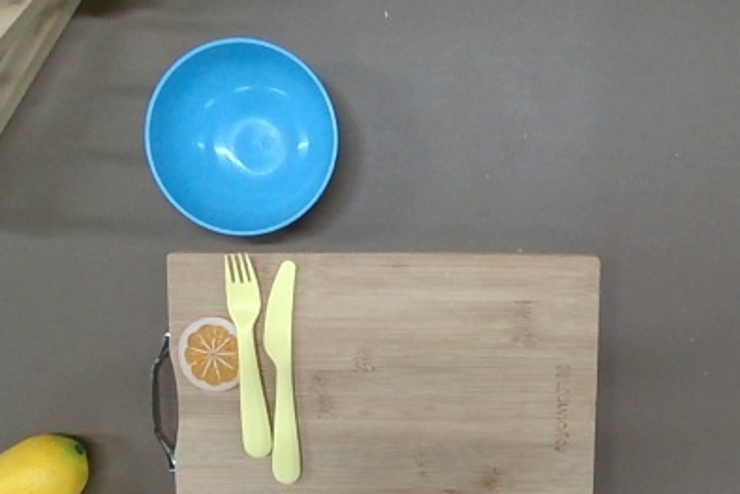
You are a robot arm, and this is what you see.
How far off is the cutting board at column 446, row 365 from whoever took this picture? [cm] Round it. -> 56 cm from the camera.
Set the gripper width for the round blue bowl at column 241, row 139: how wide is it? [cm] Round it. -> Probably around 13 cm.
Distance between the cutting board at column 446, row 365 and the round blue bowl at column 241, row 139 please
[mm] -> Roughly 228 mm in a straight line.
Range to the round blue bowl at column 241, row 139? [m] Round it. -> Approximately 0.54 m.
